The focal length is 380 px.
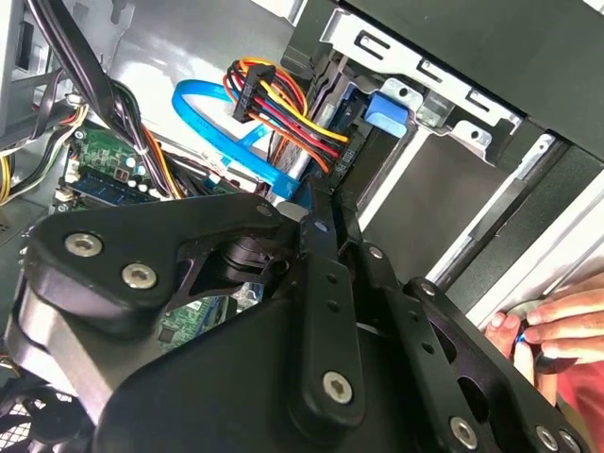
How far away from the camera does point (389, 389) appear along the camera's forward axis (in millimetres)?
76

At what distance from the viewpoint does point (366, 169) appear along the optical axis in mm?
165

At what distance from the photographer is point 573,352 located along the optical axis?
0.352m

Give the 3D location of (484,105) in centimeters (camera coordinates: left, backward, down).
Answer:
(-6.8, -13.7, -4.4)

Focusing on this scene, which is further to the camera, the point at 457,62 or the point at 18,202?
the point at 18,202

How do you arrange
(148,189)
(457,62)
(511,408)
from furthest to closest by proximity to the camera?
(148,189), (457,62), (511,408)

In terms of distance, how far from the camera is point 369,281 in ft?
0.360

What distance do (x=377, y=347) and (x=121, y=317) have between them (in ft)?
0.181

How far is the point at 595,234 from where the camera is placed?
365 mm

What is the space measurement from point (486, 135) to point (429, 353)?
0.105m

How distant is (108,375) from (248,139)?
19.9 centimetres

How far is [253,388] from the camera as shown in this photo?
64 mm

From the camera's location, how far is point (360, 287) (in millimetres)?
112

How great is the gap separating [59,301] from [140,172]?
10.04 inches

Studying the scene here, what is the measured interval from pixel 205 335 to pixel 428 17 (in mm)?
117

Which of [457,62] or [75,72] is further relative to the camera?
[75,72]

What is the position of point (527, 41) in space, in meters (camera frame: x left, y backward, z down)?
(-0.075, -0.123, -0.061)

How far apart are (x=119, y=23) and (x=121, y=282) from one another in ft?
0.694

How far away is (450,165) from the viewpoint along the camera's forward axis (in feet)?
0.759

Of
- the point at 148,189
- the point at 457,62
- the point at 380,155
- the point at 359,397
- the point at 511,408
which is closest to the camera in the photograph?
the point at 359,397

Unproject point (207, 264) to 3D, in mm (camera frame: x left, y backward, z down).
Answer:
(26, -105, 11)

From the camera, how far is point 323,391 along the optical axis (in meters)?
0.060

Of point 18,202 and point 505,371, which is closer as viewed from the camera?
point 505,371
